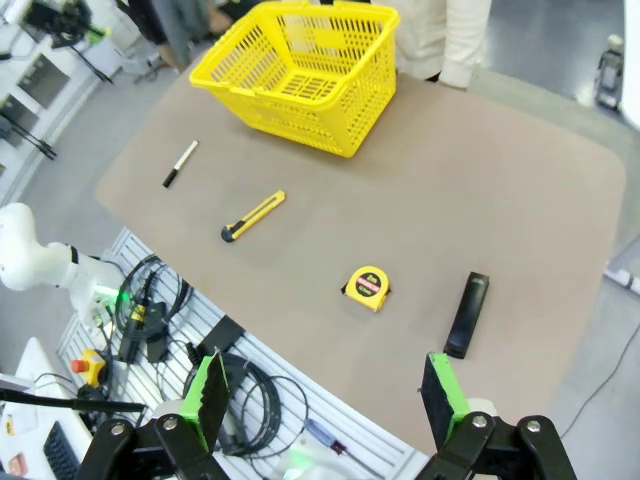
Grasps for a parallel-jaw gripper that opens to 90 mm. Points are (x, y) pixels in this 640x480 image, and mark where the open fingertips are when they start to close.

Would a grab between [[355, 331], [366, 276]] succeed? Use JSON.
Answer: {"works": false, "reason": "finger_hits_object"}

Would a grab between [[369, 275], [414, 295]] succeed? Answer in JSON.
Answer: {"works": false, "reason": "finger_hits_object"}

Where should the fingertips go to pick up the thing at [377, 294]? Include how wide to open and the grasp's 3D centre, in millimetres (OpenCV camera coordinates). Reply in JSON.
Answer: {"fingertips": [[367, 318], [377, 263]], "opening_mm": 87, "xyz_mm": [79, 65, 547]}

